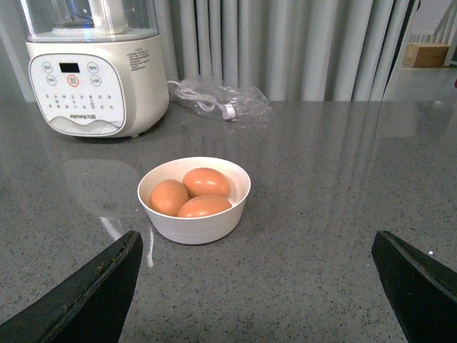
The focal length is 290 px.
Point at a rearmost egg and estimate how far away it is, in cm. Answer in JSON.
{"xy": [206, 181], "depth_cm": 31.8}
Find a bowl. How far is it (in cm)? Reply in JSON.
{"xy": [196, 231], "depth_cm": 26.7}
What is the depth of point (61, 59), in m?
0.419
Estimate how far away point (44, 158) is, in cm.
46.2
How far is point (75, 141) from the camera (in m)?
0.520
